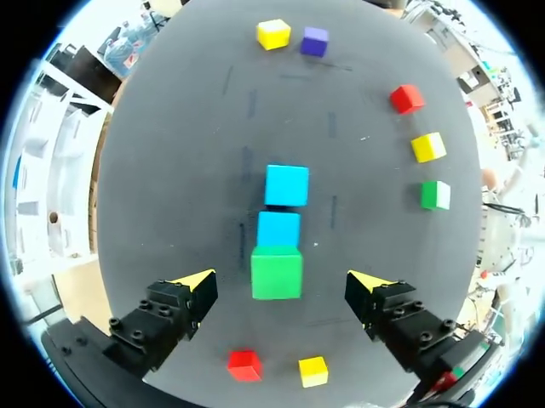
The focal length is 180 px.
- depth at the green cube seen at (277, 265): 10 cm
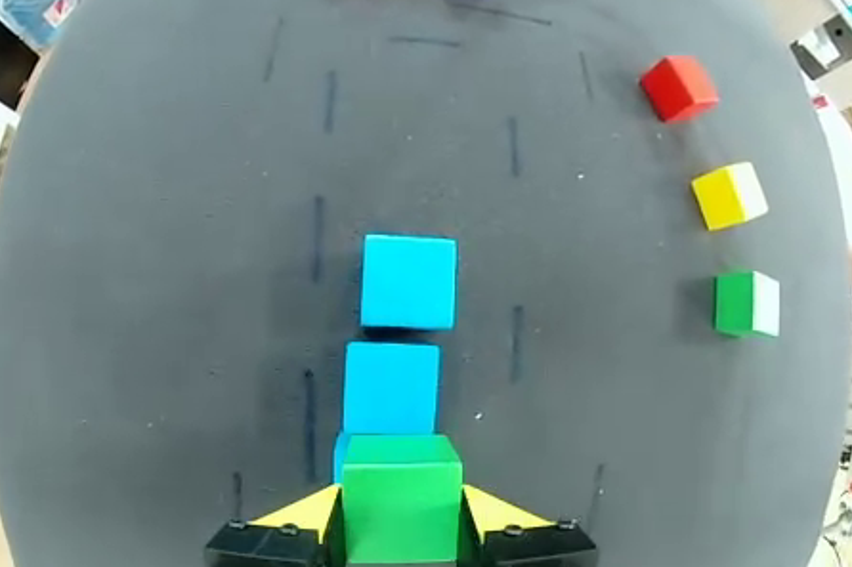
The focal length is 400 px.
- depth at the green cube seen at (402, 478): 10 cm
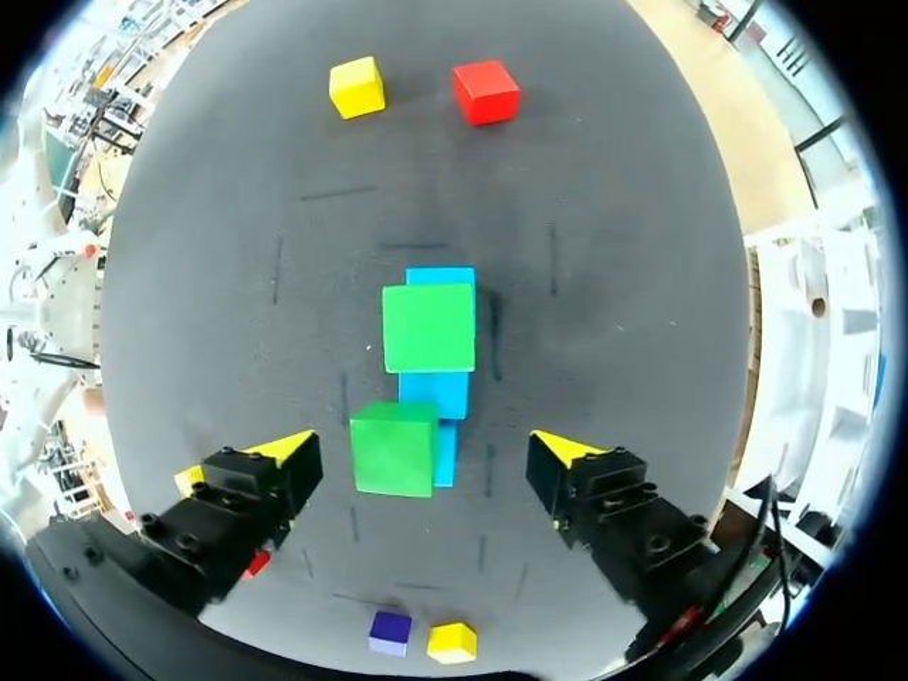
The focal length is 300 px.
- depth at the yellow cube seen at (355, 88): 13 cm
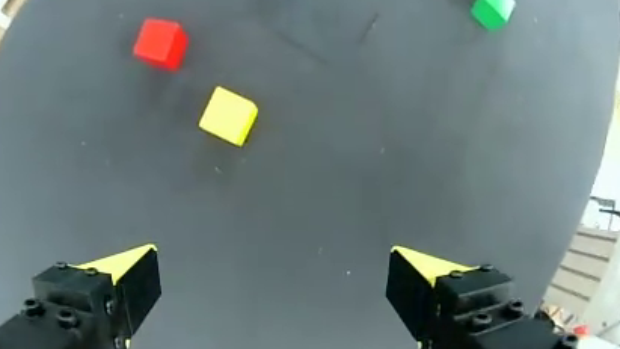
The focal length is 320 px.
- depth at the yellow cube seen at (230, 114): 22 cm
